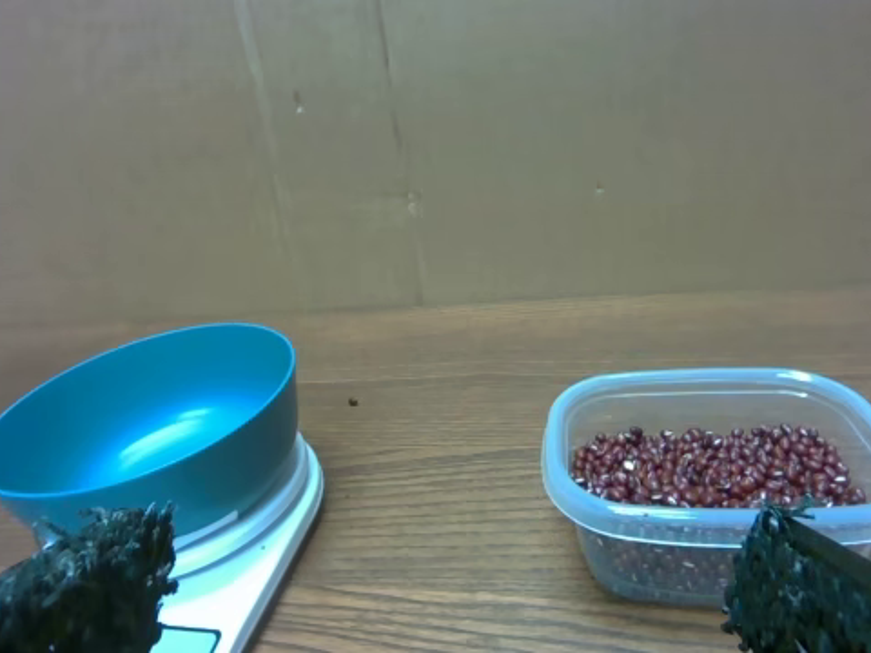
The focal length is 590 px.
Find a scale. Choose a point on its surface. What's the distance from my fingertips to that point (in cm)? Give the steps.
Where the fingertips would meet: at (460, 540), depth ~ 9.5 cm
Scale: at (234, 555), depth ~ 31.1 cm
Forward = object depth - fingertip depth = 31.1 - 9.5 = 21.6 cm
Right of the fingertips ~ -12.0 cm
Down from the fingertips ~ 8.9 cm
Total distance = sqrt(forward**2 + right**2 + down**2) = sqrt(21.6**2 + (-12.0)**2 + 8.9**2) = 26.3 cm
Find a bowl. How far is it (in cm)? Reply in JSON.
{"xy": [162, 425], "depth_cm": 39.8}
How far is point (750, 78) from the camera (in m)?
0.509
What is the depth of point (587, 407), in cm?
33.0
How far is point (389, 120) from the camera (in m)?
0.575
